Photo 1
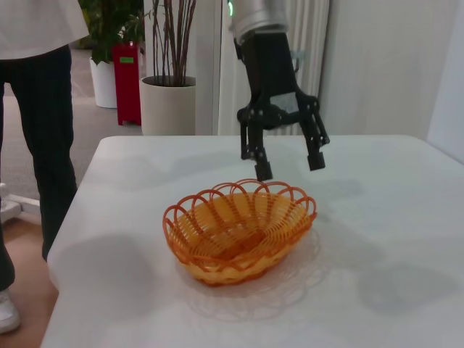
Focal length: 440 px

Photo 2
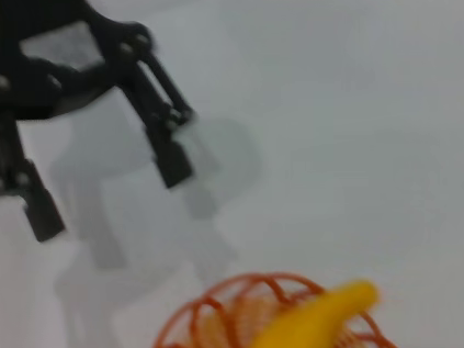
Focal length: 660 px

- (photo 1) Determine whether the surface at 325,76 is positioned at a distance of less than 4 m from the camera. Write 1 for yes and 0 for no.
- 1
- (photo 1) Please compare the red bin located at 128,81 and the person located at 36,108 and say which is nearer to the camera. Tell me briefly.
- Going with the person.
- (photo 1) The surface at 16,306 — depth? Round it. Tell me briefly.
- 1.4 m, roughly.
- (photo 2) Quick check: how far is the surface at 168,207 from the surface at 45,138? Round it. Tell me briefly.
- roughly 0.1 m
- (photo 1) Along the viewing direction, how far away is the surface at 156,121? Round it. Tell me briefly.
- Roughly 2.4 m.
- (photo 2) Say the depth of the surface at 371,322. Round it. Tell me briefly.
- 0.3 m.
